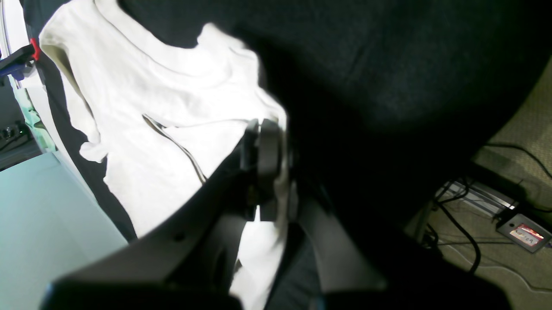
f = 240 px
Q: Given the spot at (x=299, y=17) and the spot at (x=193, y=222), return the one closer to the camera.
A: The spot at (x=193, y=222) is closer.
Q: Farther one, the spot at (x=181, y=56) or the spot at (x=398, y=46)?
A: The spot at (x=181, y=56), by depth.
Q: how much farther is the spot at (x=133, y=22) compared to the spot at (x=291, y=49)
A: About 2 inches further away.
Q: Is the camera more than 10 inches away from the spot at (x=174, y=17)? (Y/N)
A: N
Q: Distance from the spot at (x=398, y=46) to the spot at (x=133, y=22)?
A: I get 7 inches.
Q: What's the 3D distance the spot at (x=181, y=56) to the spot at (x=299, y=17)?
A: Approximately 3 inches.
